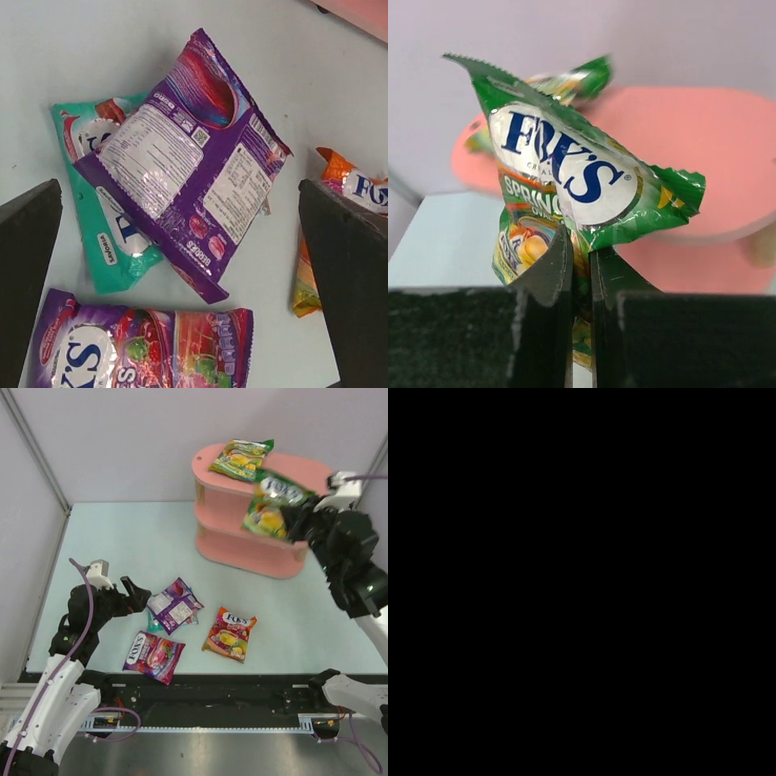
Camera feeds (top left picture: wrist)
Input: By how much should the gripper move forward to bring its tips level with the purple bag near (x=189, y=156) (cm)?
Output: 8.7 centimetres
Input: Measure the sideways offset of the teal bag near (x=97, y=224) from the jaws. (Unit: cm)
Output: Left 5.5 centimetres
Input: How far left or right should I steer the arm to line up with the purple bag near (x=189, y=156) (cm)?
Output: Right 0.7 centimetres
